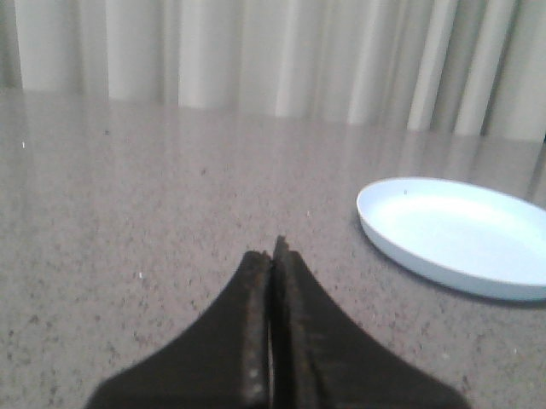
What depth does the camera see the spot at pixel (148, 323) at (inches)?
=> 9.2 inches
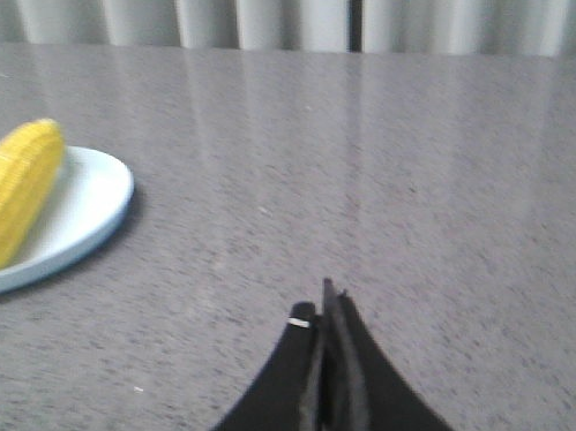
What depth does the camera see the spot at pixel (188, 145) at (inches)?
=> 20.9 inches
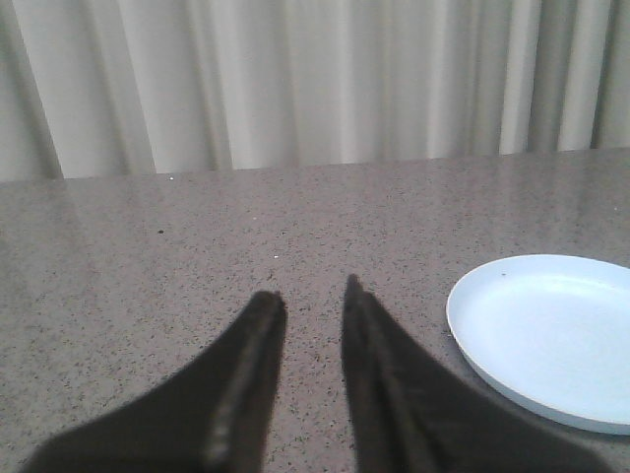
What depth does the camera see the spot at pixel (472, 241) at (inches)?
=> 19.9 inches
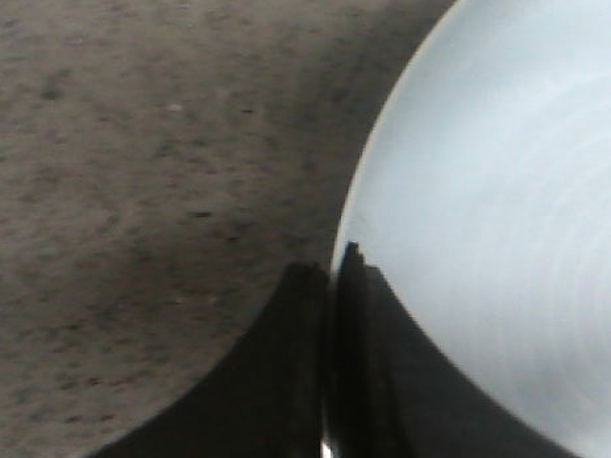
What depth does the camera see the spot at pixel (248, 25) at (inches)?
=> 8.1 inches
